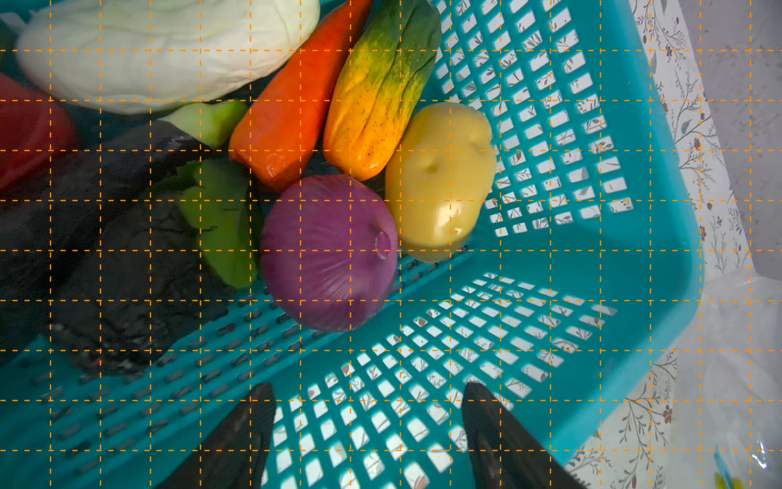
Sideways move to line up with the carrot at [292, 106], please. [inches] 1.3 inches left
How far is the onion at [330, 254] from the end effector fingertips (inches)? About 2.0 inches
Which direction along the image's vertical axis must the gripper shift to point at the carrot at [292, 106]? Up
